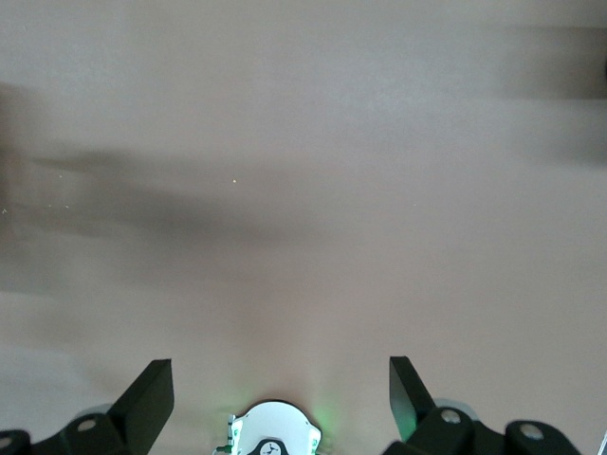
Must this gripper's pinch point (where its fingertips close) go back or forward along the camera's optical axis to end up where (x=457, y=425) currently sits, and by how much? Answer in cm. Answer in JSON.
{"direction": "back", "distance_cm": 6.4}

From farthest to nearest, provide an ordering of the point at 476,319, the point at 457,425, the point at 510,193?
the point at 476,319
the point at 510,193
the point at 457,425

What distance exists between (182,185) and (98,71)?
0.23 meters

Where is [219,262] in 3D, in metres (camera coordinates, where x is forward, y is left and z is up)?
(0.682, 0.160, -0.062)

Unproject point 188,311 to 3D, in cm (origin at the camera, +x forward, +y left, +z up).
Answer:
(71.5, 22.9, -16.1)

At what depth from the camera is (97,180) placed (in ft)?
2.13

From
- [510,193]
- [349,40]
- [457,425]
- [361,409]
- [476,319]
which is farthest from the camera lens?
[361,409]

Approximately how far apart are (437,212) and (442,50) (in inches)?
10.19

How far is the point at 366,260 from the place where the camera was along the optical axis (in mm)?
666

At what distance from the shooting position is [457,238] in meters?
0.65

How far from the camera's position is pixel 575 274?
0.65 metres

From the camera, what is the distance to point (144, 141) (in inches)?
24.63

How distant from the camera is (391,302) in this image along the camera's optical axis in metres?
0.69

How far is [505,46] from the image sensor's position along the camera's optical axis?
55.8cm

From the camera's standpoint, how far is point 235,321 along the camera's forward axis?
28.18 inches

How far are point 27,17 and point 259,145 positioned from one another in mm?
413

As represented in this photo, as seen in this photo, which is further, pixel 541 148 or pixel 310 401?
pixel 310 401

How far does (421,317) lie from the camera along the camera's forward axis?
0.69m

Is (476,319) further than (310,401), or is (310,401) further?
(310,401)

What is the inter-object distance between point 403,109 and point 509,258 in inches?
12.85

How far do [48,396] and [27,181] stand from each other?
474mm

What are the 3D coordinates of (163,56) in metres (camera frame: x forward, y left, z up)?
(0.585, 0.228, 0.278)

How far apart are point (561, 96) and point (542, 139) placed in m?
0.07

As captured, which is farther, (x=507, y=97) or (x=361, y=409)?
(x=361, y=409)

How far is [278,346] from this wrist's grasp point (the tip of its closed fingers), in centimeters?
59.0

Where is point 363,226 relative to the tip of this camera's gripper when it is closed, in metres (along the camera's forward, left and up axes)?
(0.485, -0.113, 0.065)

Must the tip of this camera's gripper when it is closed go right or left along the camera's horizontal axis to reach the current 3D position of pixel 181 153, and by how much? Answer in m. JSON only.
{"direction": "left", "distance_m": 0.202}
